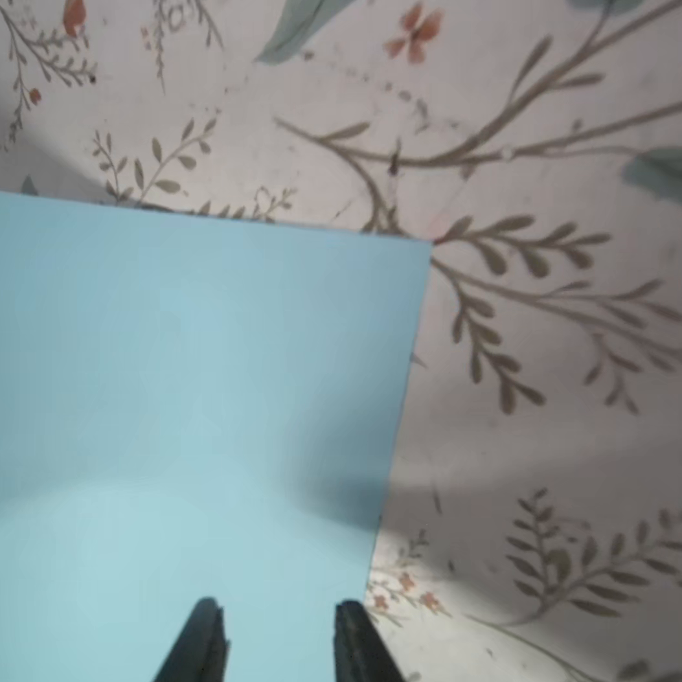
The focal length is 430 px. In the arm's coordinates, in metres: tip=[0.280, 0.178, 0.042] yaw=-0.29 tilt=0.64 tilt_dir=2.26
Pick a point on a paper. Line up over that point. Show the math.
Paper: pixel (139, 379)
Going straight down, the gripper lands at: (335, 560)
Error right in the picture ≈ -0.061 m
Error up in the picture ≈ 0.044 m
Picture right, in the arm's axes = (cos(yaw), sin(yaw)) = (cos(-0.29), sin(-0.29)) = (0.958, -0.286)
Picture up, in the arm's axes = (-sin(yaw), cos(yaw)) = (0.286, 0.958)
Move = error right × picture right + error up × picture up = -0.061 × (0.958, -0.286) + 0.044 × (0.286, 0.958) = (-0.046, 0.060) m
New position = tip + move = (0.280, 0.178) + (-0.046, 0.060) = (0.234, 0.238) m
Length of the move = √((-0.046)² + 0.060²) = 0.076 m
Already lined up (within 0.02 m)? 0.076 ≥ 0.02, so no
